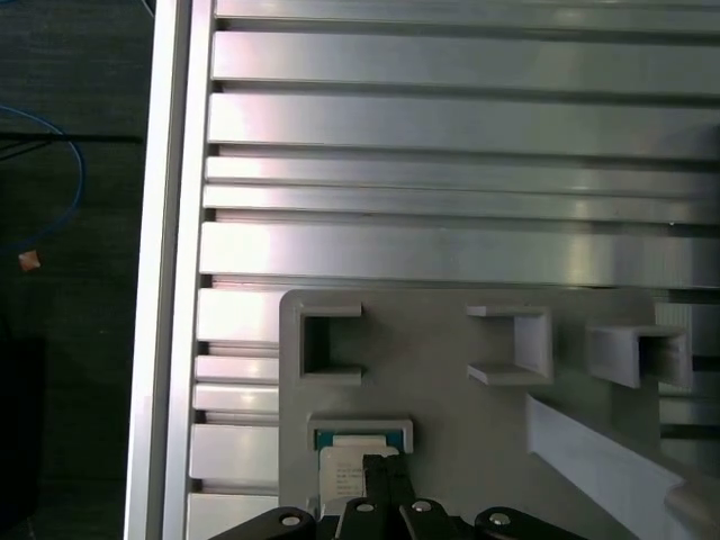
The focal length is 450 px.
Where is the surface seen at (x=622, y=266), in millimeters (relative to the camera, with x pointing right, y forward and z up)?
(156, 262, 6)

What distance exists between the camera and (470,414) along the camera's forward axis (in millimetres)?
252

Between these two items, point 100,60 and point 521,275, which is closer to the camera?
point 521,275

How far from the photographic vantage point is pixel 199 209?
0.266 m

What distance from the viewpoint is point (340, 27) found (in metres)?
0.273

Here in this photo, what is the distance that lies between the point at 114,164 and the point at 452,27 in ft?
3.686

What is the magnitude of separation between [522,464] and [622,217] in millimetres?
156

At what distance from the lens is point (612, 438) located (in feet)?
0.571

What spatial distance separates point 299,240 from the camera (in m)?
0.265

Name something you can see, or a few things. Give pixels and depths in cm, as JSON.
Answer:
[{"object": "cpu", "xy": [340, 452], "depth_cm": 23.6}]

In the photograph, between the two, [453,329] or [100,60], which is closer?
[453,329]

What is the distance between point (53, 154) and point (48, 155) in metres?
0.012

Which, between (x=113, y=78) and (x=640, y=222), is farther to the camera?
(x=113, y=78)

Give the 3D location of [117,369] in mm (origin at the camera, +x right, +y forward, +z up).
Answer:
(-610, 1107, -236)

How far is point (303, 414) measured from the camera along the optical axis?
0.826ft

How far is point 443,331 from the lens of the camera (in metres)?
0.255

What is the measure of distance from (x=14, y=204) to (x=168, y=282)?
46.89 inches

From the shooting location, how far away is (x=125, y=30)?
116.3 cm
